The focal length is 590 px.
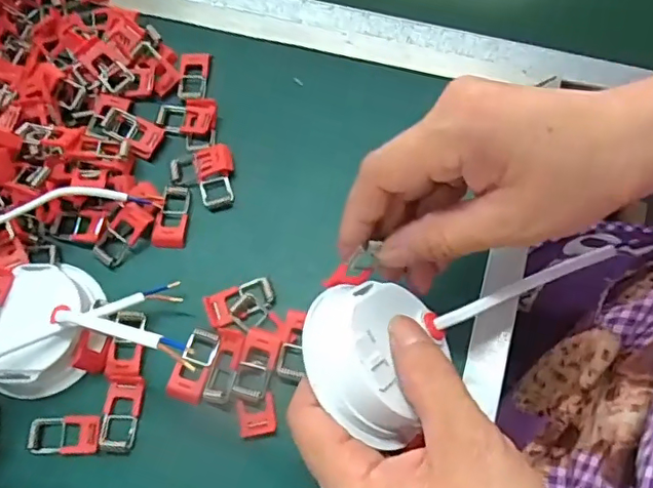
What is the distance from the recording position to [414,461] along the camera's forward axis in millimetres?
215

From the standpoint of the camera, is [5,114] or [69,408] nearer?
[69,408]

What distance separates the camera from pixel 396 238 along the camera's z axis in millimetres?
248

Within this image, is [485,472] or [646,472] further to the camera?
[646,472]

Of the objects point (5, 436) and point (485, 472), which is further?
point (5, 436)

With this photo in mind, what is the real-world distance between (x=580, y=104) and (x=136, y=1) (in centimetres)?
30.7

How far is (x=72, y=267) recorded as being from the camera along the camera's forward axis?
330 millimetres

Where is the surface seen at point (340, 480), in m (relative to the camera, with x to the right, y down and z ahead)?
(0.005, 0.085, 0.211)

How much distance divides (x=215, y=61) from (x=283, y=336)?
0.613 ft

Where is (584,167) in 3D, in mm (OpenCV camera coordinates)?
(94, -28, 214)

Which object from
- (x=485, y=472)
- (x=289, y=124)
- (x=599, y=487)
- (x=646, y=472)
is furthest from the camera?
(x=289, y=124)

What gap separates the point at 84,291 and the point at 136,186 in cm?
6.7

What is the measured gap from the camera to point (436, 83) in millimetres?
365

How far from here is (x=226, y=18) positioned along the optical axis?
0.391 m

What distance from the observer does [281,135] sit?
0.360 m

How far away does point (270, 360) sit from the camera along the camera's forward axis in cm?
30.2

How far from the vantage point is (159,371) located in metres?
0.309

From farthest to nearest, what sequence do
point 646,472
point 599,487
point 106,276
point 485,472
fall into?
point 106,276 → point 599,487 → point 646,472 → point 485,472

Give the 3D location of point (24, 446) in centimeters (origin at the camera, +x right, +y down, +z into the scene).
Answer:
(-15.3, 10.2, 29.7)

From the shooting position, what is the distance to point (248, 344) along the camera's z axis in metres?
0.304

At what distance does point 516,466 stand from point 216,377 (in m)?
0.162

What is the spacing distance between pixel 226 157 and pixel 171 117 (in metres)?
0.052
